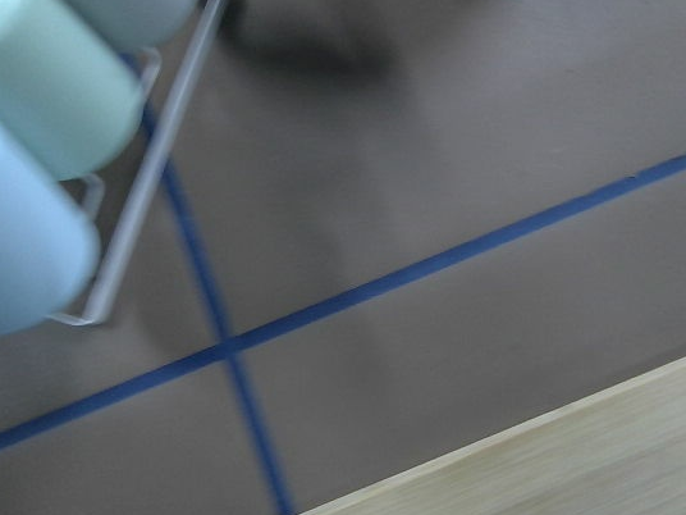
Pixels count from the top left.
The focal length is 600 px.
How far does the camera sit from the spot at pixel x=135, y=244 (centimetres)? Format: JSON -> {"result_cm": 38.2}
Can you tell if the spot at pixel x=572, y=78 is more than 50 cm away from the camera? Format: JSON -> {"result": false}
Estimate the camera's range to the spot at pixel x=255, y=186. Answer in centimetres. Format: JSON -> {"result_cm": 38.5}
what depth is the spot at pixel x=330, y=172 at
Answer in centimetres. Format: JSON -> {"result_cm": 38.4}
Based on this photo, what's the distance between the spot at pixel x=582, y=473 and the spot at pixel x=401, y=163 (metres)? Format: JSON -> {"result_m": 0.215}
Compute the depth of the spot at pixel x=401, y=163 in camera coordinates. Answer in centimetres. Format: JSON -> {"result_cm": 38.3}
